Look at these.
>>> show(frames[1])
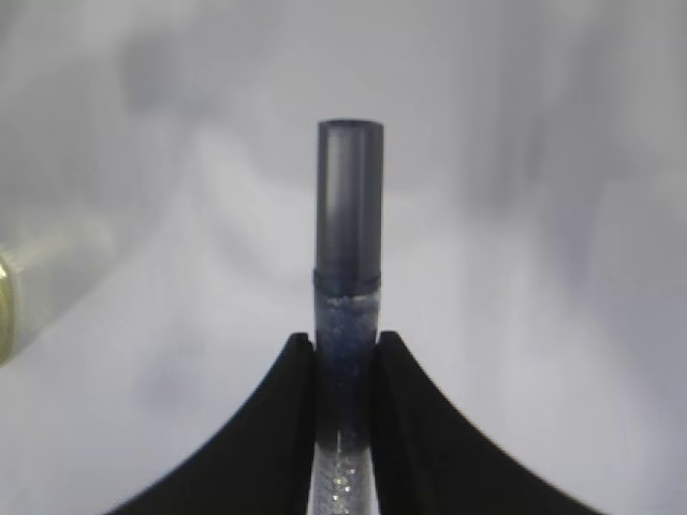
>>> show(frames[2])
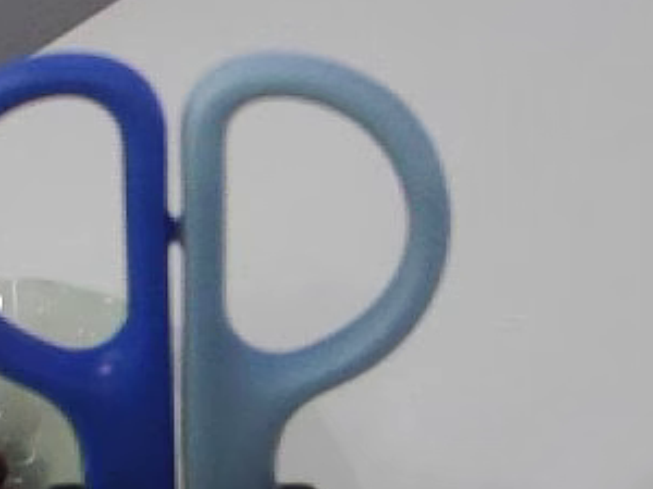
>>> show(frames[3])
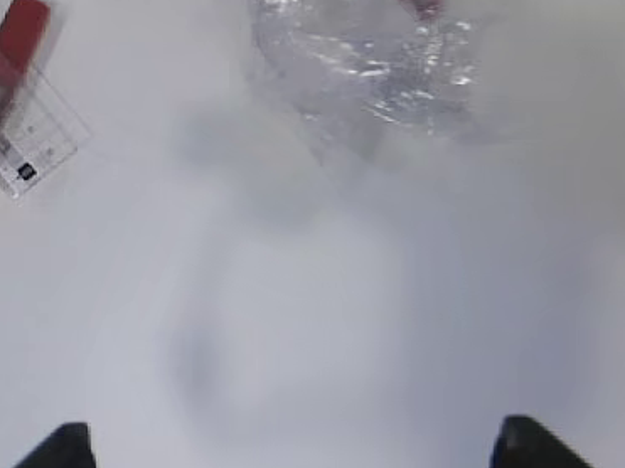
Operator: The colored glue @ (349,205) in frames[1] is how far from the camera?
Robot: 9.6 cm
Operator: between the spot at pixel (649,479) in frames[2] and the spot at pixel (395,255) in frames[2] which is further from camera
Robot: the spot at pixel (395,255) in frames[2]
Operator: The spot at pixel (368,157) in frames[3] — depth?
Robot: 30.5 cm
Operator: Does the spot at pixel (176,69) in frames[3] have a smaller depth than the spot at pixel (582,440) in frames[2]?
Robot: yes
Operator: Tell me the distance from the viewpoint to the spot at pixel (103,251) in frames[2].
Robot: 55.1 cm
